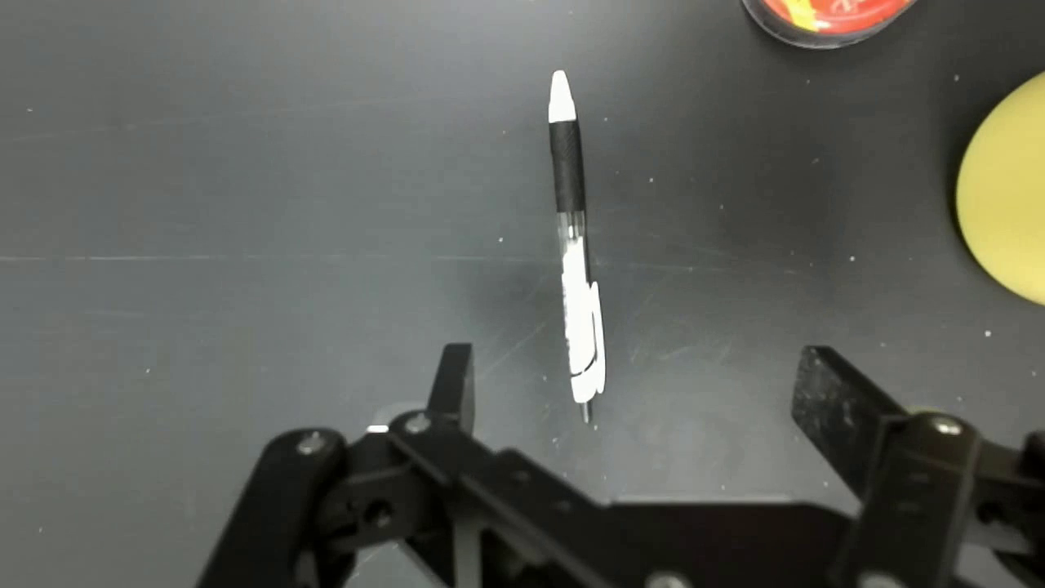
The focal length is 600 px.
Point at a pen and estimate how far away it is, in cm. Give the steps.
Position in the image: (582, 307)
Endpoints: (564, 72), (590, 420)
Span in the image = √((590 - 564)² + (420 - 72)²) = 349 px
True span ≈ 14.2 cm
Distance = focal length · true span / span in the image = 600 · 14.2 / 349 = 24.4 cm
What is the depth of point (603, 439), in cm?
25.5
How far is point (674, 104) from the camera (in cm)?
23.2
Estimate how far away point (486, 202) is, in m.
0.25
